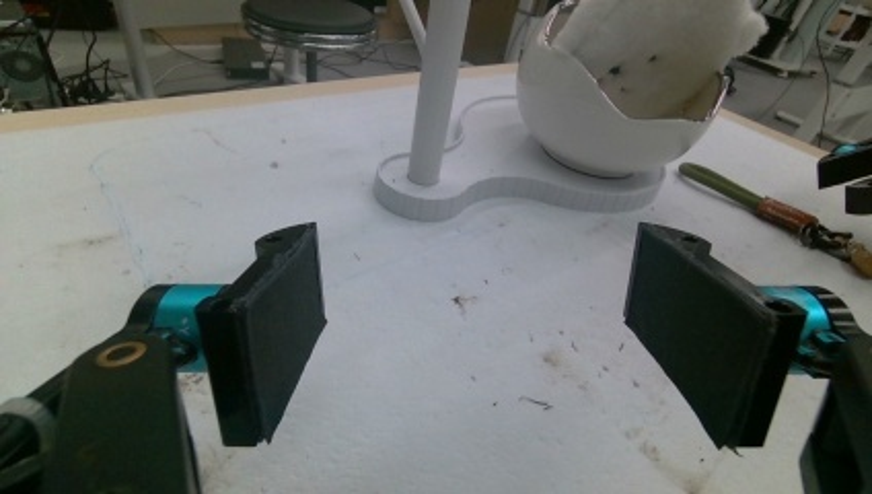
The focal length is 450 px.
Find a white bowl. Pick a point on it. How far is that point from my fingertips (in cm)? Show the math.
Where the fingertips would meet: at (474, 276), depth ~ 11.4 cm
White bowl: at (609, 145), depth ~ 28.2 cm
Ahead = object depth - fingertip depth = 28.2 - 11.4 = 16.8 cm
Right of the fingertips ~ 10.0 cm
Down from the fingertips ~ -7.2 cm
Total distance = sqrt(ahead**2 + right**2 + down**2) = sqrt(16.8**2 + 10.0**2 + (-7.2)**2) = 20.8 cm
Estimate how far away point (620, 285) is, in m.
0.251
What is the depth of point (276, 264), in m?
0.082
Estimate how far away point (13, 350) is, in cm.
16.4
